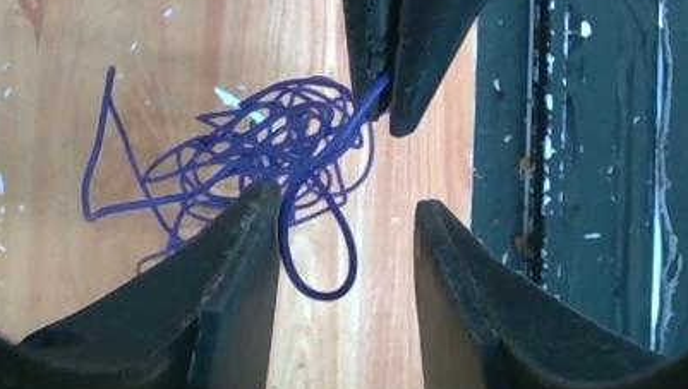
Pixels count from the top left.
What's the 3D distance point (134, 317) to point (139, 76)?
252 mm.
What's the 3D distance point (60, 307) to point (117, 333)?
261 mm.
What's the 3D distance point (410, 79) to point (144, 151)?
216 mm.
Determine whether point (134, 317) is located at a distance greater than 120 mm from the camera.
No.
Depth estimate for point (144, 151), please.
322 mm.
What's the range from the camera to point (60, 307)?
319 mm.
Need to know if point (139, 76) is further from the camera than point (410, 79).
Yes.
